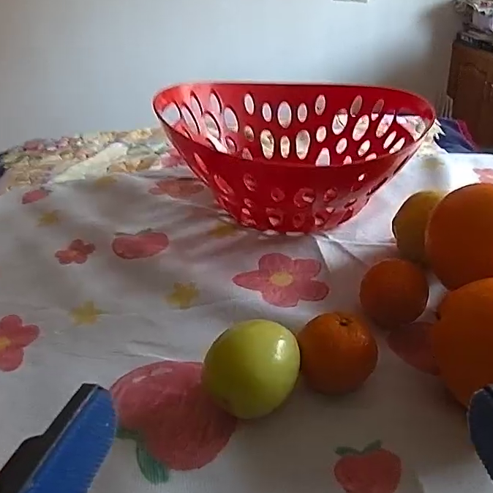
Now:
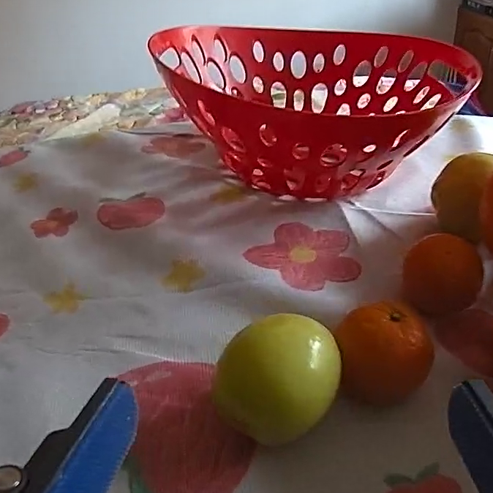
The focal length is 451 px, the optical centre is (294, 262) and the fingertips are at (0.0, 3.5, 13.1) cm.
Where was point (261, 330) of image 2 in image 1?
[238, 332]
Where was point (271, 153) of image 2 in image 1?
[255, 197]
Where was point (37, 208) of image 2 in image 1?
[60, 240]
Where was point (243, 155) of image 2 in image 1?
[232, 197]
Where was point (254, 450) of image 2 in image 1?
[235, 425]
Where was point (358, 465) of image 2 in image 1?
[315, 439]
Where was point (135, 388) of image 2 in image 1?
[143, 380]
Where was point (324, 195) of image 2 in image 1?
[301, 230]
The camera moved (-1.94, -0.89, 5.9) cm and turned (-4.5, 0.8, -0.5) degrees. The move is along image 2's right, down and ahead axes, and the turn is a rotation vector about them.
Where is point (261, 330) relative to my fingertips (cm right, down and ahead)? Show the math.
In image 1: (238, 332)
Lens distortion: small
With the camera's turn undone = (238, 332) rotated by (4.5, -0.8, 0.5) degrees = (232, 296)
Disparity in y = 296 - 330 = -34 px
Pixels from centre = 296 - 262 = 34 px
Depth = (focal length * move down - pixels from centre * move ahead) / disparity = (451 * (-0.89) - 34 * 5.9) / (-34) = (-401.39 - 200.6) / (-34) = -601.99 / (-34) = 17.7 cm
Right of the camera = (x - centre x) * depth / focal length = (261 - 294) * 17.7 / 451 = -1.3 cm
Down from the camera = (y - centre y) * depth / focal length = (330 - 262) * 17.7 / 451 = 2.7 cm
From the fingertips = (right, down, depth) - fingertips = (-1.3, 2.7, 17.7) - (0.0, 3.5, 13.1) = (-1.3, -0.8, 4.6) cm
Between the fingers? no
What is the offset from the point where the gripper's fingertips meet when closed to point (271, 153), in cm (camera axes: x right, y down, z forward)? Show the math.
In image 1: (255, 197)
Lens distortion: small
With the camera's turn undone = (255, 197) rotated by (4.5, -0.8, 0.5) degrees = (249, 160)
Disparity in x = 249 - 271 = -22 px
Pixels from centre = 249 - 294 = -45 px
Depth = (focal length * move right - pixels from centre * move ahead) / disparity = (451 * (-1.94) - (-45) * 5.9) / (-22) = (-874.94 - (-265.5)) / (-22) = -609.44 / (-22) = 27.7 cm
Right of the camera = (x - centre x) * depth / focal length = (271 - 294) * 27.7 / 451 = -1.4 cm
Down from the camera = (y - centre y) * depth / focal length = (153 - 262) * 27.7 / 451 = -6.7 cm
From the fingertips = (right, down, depth) - fingertips = (-1.4, -6.7, 27.7) - (0.0, 3.5, 13.1) = (-1.4, -10.2, 14.6) cm
Between the fingers? no
